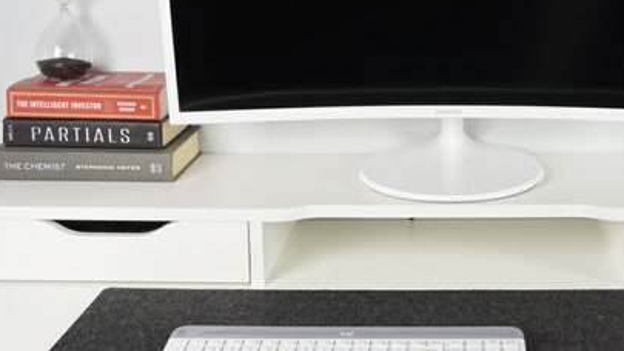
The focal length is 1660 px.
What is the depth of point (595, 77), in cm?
200.6
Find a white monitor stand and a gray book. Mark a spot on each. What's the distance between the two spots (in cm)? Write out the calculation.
White monitor stand: at (452, 168), depth ≈ 204.6 cm
Gray book: at (96, 162), depth ≈ 202.4 cm
Difference across the image ≈ 43.4 cm
Depth difference = 204.6 - 202.4 = 2.2 cm
Straight-line distance = sqrt(difference across the image^2 + depth difference^2) = sqrt(43.4^2 + 2.2^2) = 43.5 cm
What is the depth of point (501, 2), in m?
1.982
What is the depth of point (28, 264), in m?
1.945
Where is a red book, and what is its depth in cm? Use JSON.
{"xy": [90, 97], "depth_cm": 203.1}
